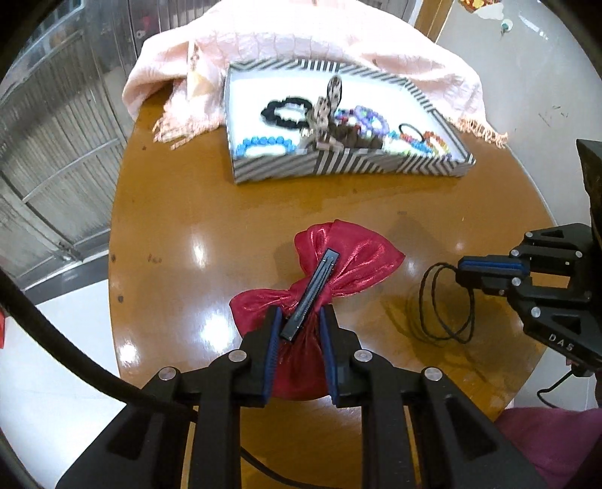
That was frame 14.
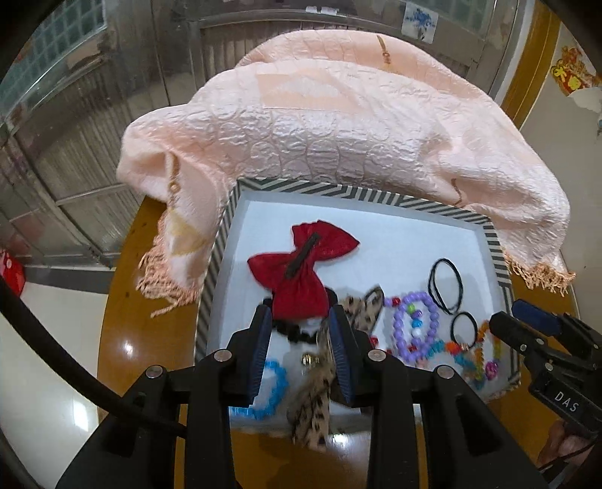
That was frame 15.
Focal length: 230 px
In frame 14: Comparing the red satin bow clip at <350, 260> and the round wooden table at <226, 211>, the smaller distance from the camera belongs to the red satin bow clip.
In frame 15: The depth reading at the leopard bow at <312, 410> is 0.133 metres.
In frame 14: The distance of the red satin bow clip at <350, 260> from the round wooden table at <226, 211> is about 0.127 metres.
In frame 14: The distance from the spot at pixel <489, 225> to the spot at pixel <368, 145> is 0.213 metres.
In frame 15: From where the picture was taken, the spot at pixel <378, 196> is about 0.237 metres away.
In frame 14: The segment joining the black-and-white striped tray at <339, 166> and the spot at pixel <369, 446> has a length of 0.223 metres.
